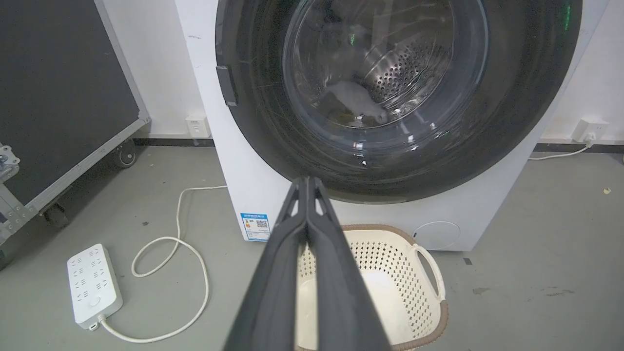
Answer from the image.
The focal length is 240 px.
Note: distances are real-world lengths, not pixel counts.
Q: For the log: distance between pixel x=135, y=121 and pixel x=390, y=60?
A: 1103 millimetres
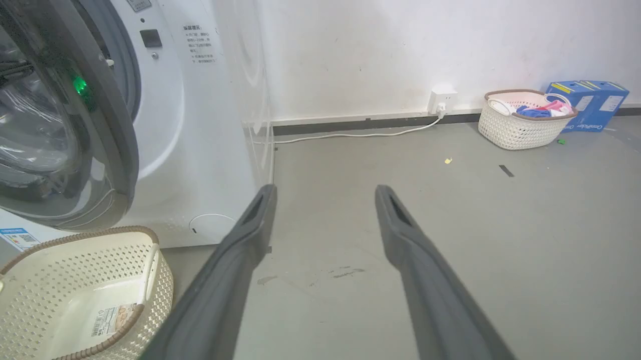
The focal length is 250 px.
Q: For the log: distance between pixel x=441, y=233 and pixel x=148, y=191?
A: 691 millimetres
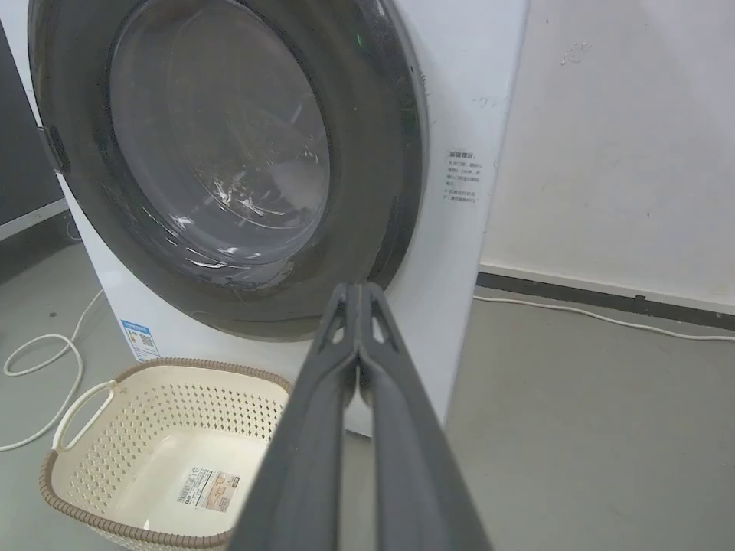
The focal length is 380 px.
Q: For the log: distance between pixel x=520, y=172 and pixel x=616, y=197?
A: 201 millimetres
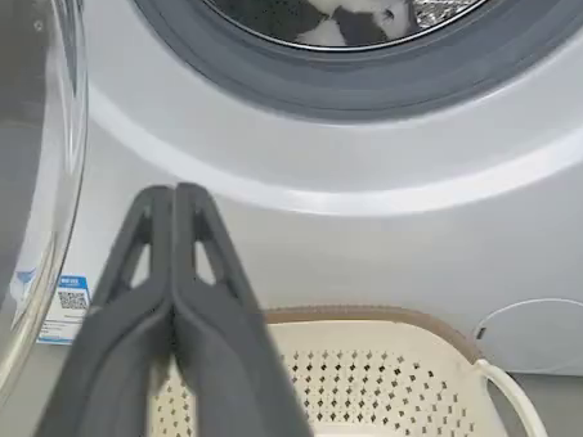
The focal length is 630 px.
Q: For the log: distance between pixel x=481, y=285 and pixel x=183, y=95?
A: 307 millimetres
